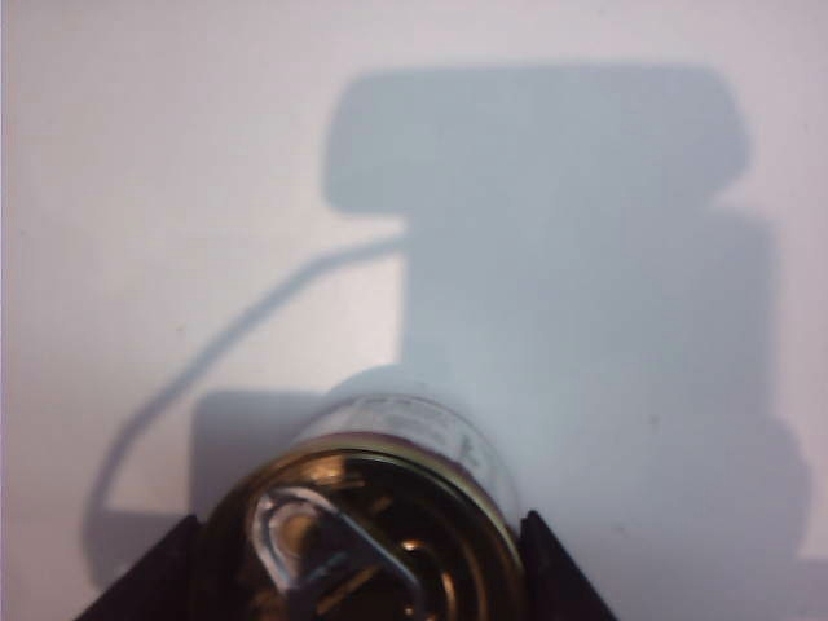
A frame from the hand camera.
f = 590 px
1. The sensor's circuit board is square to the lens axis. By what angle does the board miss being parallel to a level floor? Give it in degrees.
about 10 degrees
